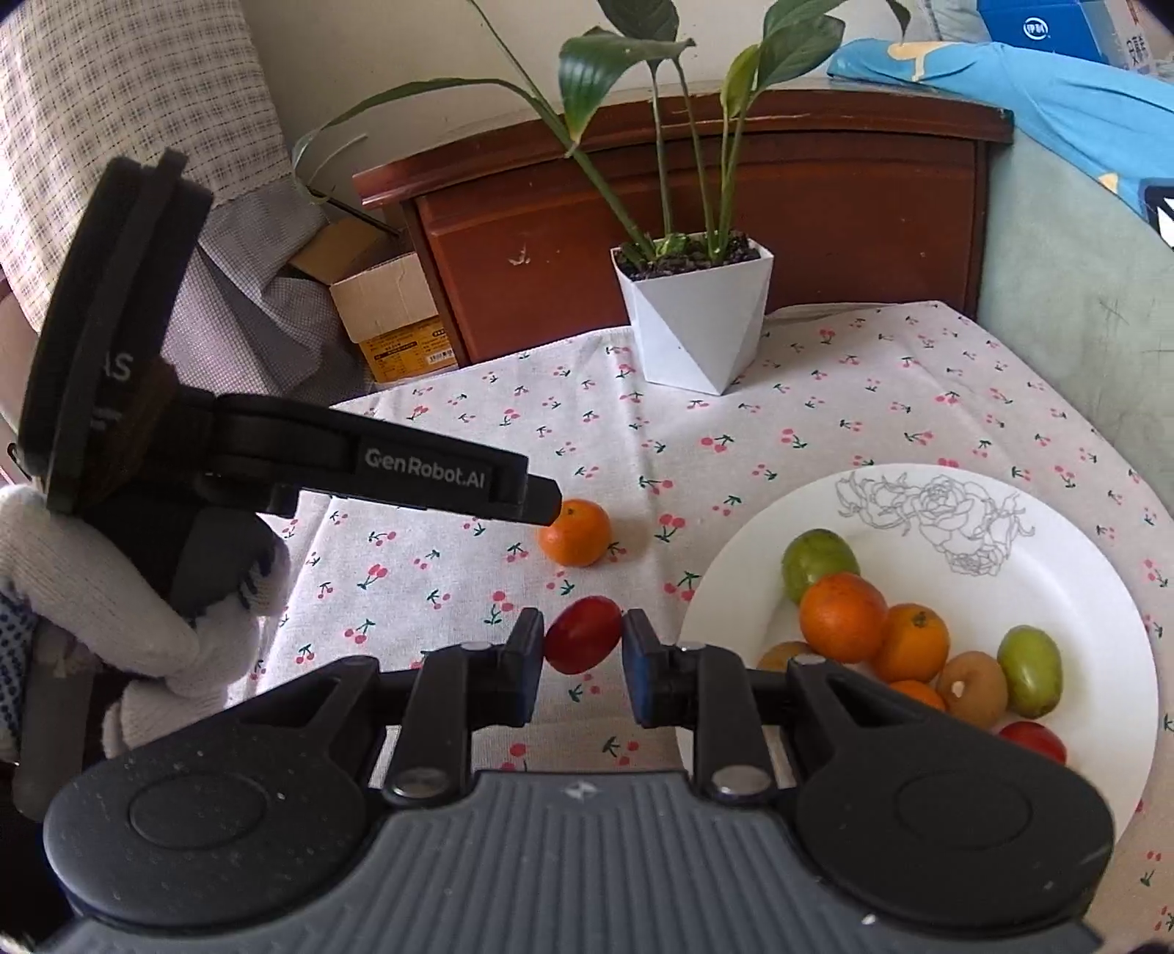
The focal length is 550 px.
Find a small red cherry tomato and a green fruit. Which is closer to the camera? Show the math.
Small red cherry tomato: at (588, 627), depth ≈ 13.9 cm
Green fruit: at (817, 555), depth ≈ 18.8 cm
Comparison: 13.9 < 18.8
Answer: small red cherry tomato
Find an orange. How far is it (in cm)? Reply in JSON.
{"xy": [841, 607], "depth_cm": 15.6}
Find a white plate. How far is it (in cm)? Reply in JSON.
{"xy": [963, 544], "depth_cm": 19.9}
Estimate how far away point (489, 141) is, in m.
0.29
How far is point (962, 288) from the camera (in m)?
0.36
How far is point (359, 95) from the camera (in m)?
0.58
